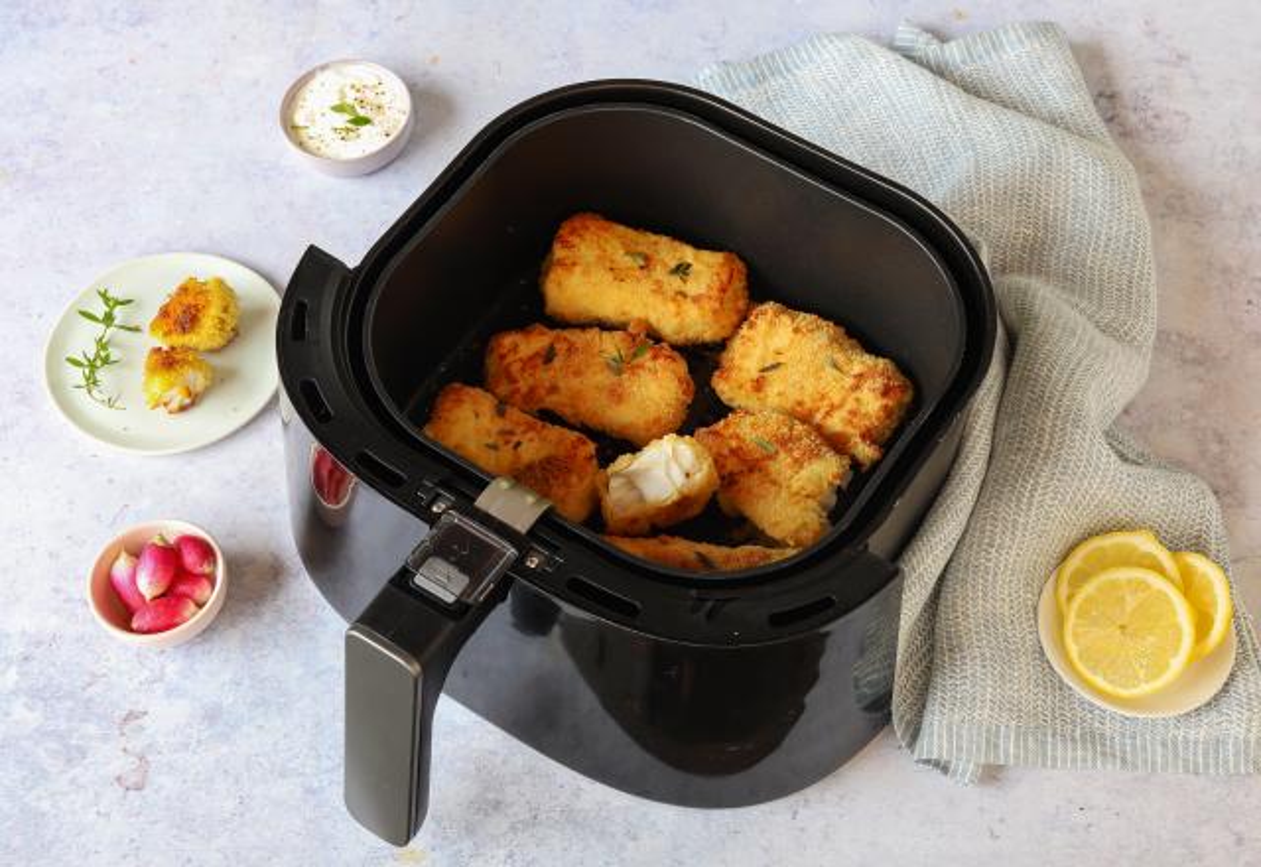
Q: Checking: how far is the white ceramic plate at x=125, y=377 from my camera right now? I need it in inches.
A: approximately 41.6 inches
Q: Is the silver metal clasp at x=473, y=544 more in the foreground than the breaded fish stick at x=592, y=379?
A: yes
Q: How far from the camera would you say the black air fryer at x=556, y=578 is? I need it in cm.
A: approximately 83.9 centimetres
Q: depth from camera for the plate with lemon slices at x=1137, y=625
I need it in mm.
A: approximately 947 millimetres
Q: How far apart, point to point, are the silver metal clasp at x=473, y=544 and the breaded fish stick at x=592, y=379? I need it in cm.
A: approximately 18.7 centimetres
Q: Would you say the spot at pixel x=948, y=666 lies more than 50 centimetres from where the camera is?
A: yes
